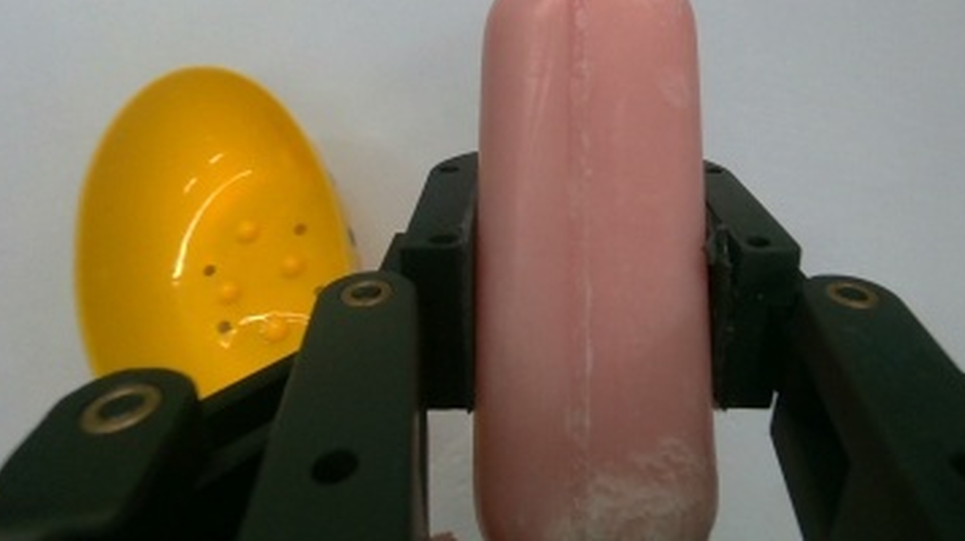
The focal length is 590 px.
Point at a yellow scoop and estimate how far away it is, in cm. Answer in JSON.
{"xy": [209, 244], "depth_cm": 19.5}
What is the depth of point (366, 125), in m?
0.240
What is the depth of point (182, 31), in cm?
25.6
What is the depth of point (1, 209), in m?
0.224
